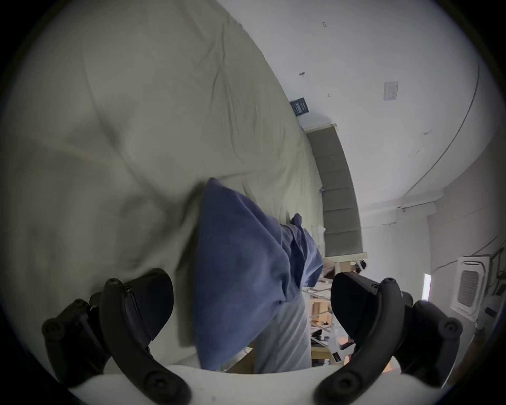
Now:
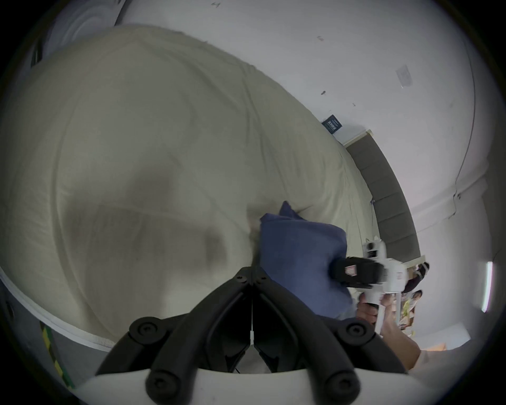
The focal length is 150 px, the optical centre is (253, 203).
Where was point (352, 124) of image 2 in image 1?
[319, 114]
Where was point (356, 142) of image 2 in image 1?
[318, 131]
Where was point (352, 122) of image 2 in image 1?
[319, 111]
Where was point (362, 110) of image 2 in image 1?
[334, 103]
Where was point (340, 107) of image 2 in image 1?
[312, 94]
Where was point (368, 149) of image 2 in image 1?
[329, 141]
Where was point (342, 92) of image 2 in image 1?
[319, 79]
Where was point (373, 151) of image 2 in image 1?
[333, 144]
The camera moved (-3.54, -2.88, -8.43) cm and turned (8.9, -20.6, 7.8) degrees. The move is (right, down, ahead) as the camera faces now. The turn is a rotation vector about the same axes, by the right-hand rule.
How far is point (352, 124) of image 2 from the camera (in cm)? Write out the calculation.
In image 1: (319, 114)
Lens distortion: too large to triangulate
Estimated depth ≈ 105.9 cm
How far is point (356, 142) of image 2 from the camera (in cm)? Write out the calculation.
In image 1: (318, 131)
Lens distortion: too large to triangulate
Estimated depth ≈ 113.5 cm
